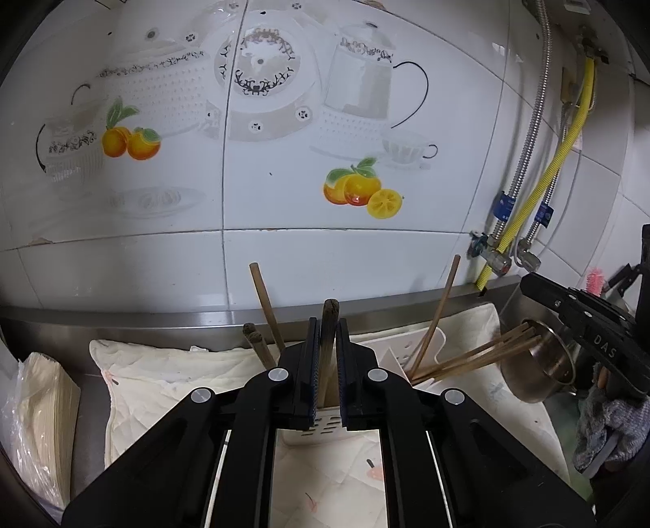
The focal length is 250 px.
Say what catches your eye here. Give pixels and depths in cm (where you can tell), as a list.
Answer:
- dark-tipped wooden chopstick (328, 353)
- steel pot (532, 374)
- cream cloth (163, 377): 25.1 cm
- white slotted utensil holder (321, 426): 21.5 cm

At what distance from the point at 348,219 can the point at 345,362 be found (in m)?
0.20

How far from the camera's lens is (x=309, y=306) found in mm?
328

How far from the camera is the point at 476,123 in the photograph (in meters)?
0.24

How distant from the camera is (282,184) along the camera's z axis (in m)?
0.23

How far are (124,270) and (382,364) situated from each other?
0.32m

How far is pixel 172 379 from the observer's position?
0.26m

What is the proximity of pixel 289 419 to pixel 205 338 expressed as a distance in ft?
0.80

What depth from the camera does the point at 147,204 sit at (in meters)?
0.19

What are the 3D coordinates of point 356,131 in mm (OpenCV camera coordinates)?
(28, -127, 218)

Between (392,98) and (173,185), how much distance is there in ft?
0.74

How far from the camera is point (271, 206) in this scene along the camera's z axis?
0.779ft

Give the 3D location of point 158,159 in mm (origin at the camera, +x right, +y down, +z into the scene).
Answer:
(-151, -92, 172)

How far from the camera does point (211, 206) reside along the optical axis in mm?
217

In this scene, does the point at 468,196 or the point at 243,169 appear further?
the point at 468,196

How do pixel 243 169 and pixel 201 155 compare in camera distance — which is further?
pixel 243 169

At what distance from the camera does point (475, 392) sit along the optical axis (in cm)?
34.7
